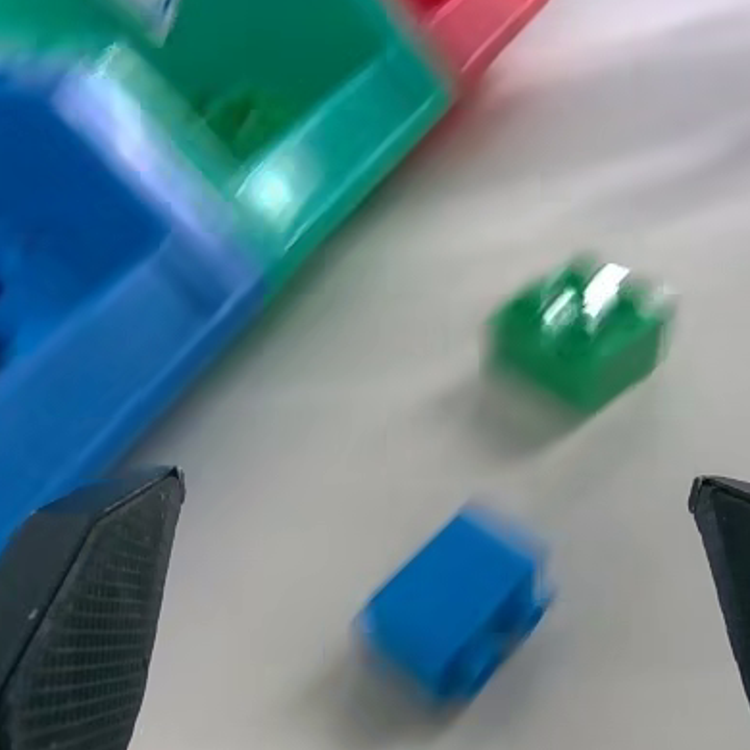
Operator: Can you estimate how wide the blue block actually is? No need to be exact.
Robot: 4 cm
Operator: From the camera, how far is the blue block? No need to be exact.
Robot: 14 cm
